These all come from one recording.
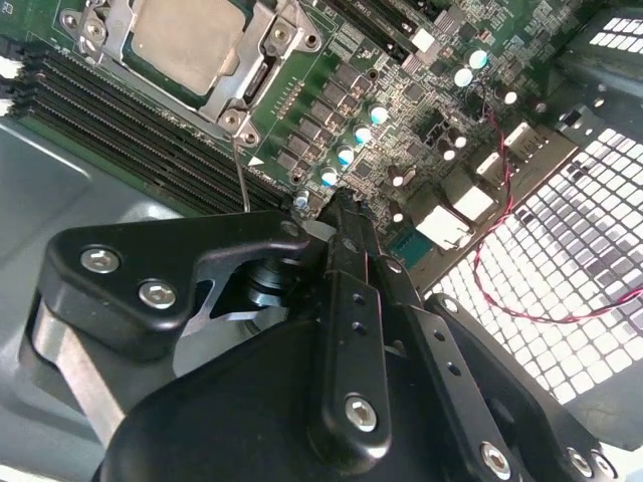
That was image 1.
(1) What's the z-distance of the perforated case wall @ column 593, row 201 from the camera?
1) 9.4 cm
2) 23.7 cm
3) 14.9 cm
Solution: 3
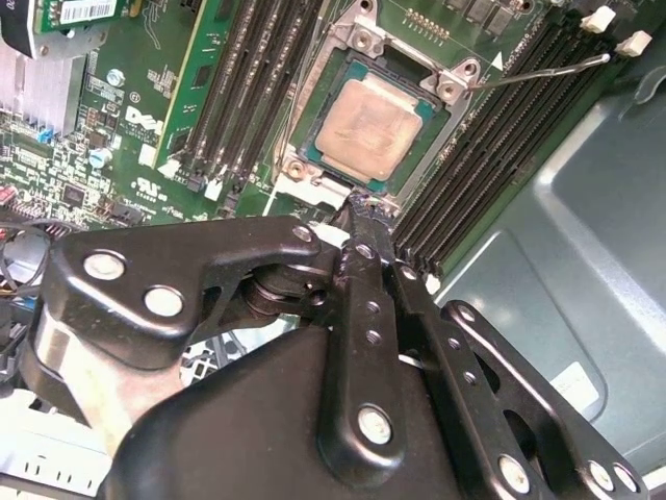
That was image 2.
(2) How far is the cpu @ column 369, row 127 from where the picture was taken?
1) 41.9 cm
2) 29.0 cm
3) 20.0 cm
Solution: 3
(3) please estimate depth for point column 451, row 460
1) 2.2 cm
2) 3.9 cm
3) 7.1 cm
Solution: 3
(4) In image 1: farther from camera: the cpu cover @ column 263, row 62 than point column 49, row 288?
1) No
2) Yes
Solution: 2
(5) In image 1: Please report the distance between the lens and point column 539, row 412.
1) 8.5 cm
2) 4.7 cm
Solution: 1
